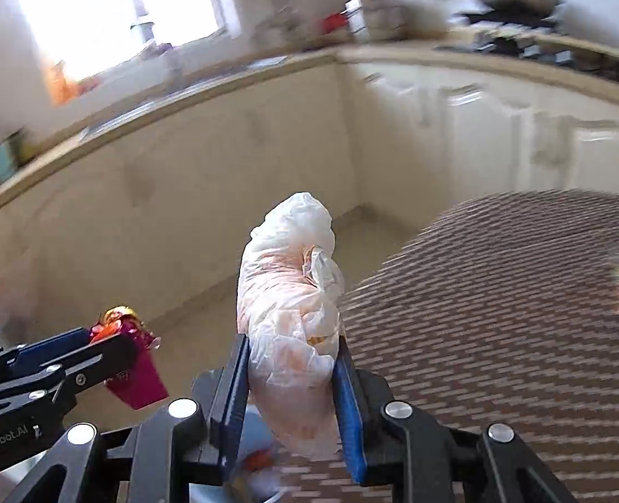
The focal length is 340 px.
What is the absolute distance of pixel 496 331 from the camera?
8.26 inches

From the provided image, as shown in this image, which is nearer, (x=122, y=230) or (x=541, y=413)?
(x=541, y=413)

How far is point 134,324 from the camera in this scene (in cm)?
16.3

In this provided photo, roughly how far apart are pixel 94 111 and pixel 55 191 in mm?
627

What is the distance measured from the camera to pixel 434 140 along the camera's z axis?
3.446 feet

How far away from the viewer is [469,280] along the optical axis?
0.255m

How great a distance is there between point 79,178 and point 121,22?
96.2cm

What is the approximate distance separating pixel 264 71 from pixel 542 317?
112.8 centimetres

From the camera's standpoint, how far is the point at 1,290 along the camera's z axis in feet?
2.319

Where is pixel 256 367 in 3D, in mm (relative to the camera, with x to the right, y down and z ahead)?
(-18, 40, 112)

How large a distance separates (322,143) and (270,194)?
295mm

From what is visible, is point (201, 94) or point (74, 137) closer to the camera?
point (201, 94)

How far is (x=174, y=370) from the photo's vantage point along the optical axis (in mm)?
1088

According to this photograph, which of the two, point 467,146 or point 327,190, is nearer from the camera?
point 467,146

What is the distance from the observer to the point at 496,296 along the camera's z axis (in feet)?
0.771

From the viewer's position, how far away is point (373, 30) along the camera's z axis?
51.54 inches

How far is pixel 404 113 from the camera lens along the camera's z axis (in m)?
1.095

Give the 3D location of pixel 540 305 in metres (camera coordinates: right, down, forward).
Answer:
(0.177, 0.039, 0.217)

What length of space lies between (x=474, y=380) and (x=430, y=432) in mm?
146

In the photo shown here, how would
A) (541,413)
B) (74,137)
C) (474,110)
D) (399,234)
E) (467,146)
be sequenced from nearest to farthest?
(541,413)
(474,110)
(467,146)
(74,137)
(399,234)

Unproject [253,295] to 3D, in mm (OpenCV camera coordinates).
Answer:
(-23, 18, 140)

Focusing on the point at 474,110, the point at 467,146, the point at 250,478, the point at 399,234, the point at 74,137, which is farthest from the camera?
the point at 399,234

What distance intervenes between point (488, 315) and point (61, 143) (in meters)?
1.571
